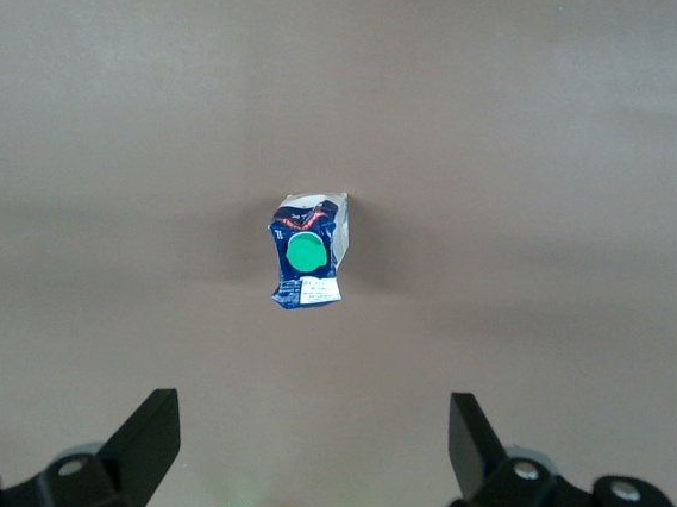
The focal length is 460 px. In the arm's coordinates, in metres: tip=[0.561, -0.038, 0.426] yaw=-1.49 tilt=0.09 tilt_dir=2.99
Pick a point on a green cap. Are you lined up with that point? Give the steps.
Green cap: pixel (305, 252)
Spot straight below the gripper: (341, 231)
Offset right in the image ≈ -0.028 m
Offset up in the image ≈ 0.000 m
Image right, in the arm's axes = (cos(yaw), sin(yaw)) = (cos(-1.49), sin(-1.49)) = (0.081, -0.997)
Image up, in the arm's axes = (-sin(yaw), cos(yaw)) = (0.997, 0.081)
Move = offset right × image right + offset up × image up = -0.028 × (0.081, -0.997) + 0.000 × (0.997, 0.081) = (-0.002, 0.028) m
Goal = tip + move = (0.561, -0.038) + (-0.002, 0.028) = (0.559, -0.010) m
Distance to move = √((-0.002)² + 0.028²) = 0.028 m
Lined up (within 0.02 m)? 0.028 ≥ 0.02, so no
